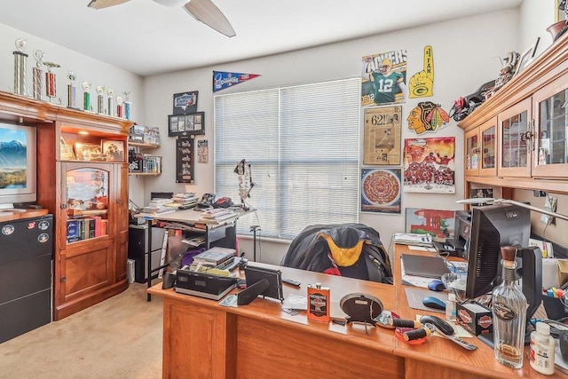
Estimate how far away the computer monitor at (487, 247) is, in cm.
115.3
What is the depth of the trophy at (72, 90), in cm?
274.8
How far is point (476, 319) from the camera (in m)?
1.07
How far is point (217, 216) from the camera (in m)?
2.82
